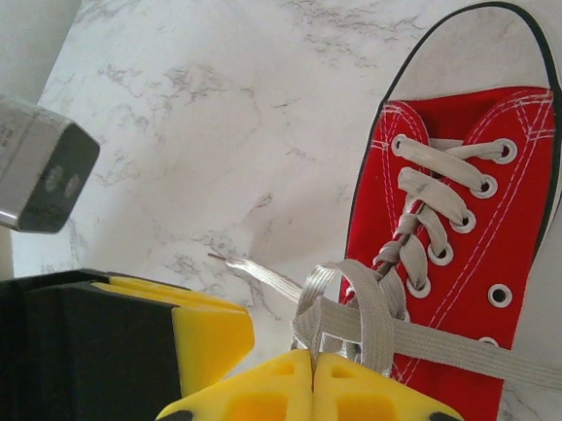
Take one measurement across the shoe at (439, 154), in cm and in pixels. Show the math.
Real size: about 8.4 cm
Opposite edges: (372, 130), (560, 198)
Size in pixels = sqrt((560 - 372)^2 + (198 - 130)^2) = 200 px
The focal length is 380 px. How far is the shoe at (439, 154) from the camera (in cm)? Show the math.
Distance = focal length * real size / size in pixels = 380 * 8.4 / 200 = 16.0 cm
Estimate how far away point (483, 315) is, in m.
0.135
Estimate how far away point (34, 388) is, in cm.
11.6
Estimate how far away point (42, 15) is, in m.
0.569
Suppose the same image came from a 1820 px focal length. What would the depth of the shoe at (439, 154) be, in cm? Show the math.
Distance = focal length * real size / size in pixels = 1820 * 8.4 / 200 = 76.4 cm
